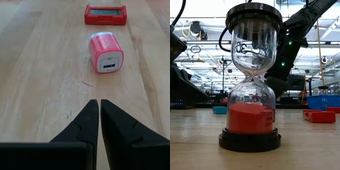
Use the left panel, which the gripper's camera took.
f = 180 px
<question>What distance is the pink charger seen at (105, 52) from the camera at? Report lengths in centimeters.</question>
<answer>~16.7 centimeters</answer>
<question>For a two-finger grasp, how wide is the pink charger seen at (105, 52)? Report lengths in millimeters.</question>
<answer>~30 millimeters</answer>
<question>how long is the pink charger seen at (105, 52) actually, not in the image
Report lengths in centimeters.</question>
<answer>~4.4 centimeters</answer>
